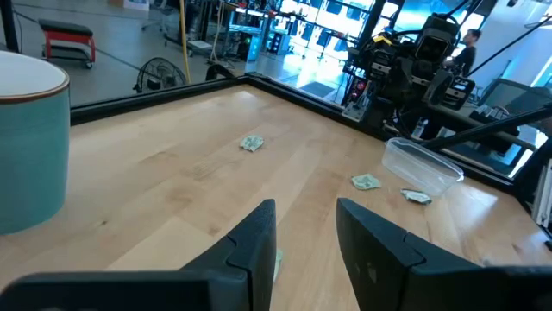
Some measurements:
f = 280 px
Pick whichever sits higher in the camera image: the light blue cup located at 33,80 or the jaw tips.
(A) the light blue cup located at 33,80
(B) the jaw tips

A

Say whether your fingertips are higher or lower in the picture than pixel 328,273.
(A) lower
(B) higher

B

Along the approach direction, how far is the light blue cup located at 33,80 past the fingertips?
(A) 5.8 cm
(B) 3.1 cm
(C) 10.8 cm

C

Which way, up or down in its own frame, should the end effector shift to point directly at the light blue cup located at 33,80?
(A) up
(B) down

A

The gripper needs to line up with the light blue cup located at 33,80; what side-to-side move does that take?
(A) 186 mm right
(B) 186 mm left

B

